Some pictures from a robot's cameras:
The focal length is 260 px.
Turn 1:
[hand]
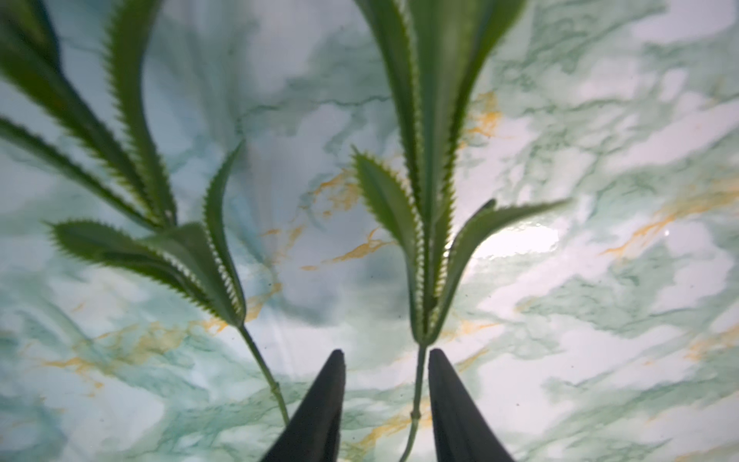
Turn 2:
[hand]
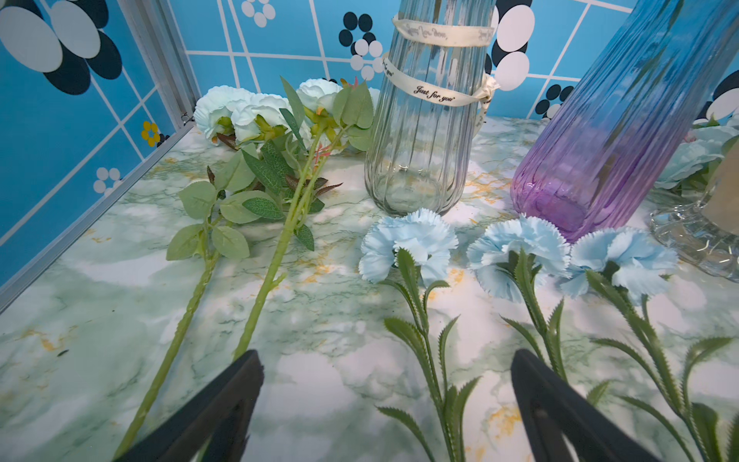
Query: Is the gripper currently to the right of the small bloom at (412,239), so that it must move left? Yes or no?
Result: no
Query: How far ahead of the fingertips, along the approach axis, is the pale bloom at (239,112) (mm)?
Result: about 224 millimeters
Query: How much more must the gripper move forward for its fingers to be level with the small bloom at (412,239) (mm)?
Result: about 90 millimeters
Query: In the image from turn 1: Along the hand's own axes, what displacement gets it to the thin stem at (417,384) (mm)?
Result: 17 millimeters to the right, then 36 millimeters down, then 15 millimeters forward
